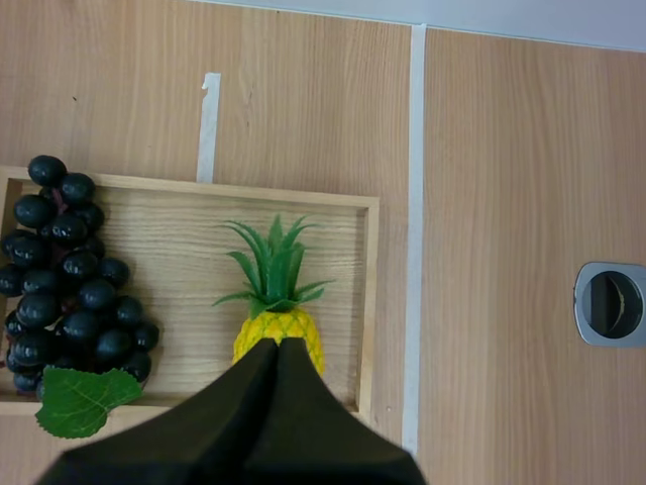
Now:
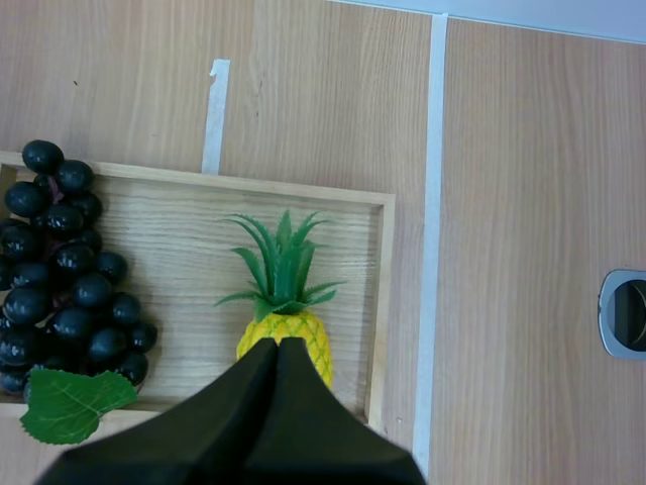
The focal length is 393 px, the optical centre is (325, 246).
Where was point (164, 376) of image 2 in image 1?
[166, 373]
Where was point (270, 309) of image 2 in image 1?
[263, 308]
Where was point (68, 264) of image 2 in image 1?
[74, 270]
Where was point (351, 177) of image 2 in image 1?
[338, 181]
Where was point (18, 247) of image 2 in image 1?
[27, 255]
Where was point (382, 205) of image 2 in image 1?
[367, 208]
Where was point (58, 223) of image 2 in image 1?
[63, 233]
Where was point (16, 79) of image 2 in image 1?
[18, 97]
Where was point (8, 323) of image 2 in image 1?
[20, 327]
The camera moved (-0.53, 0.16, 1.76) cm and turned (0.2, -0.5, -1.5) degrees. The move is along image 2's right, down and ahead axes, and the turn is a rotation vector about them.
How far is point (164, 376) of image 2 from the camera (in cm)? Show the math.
Match in image 1: (166, 373)
Lens distortion: small
With the camera's turn undone = (166, 373) rotated by (-0.2, 0.5, 1.5) degrees = (167, 370)
Shift in y = 370 - 376 = -6 px, too small to triangulate
Depth: about 25.9 cm
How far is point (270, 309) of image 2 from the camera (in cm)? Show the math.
Match in image 1: (263, 308)
Lens distortion: small
With the camera's turn undone = (263, 308) rotated by (-0.2, 0.5, 1.5) degrees = (265, 308)
Shift in x = 265 - 270 = -5 px, too small to triangulate
Depth: about 21.9 cm
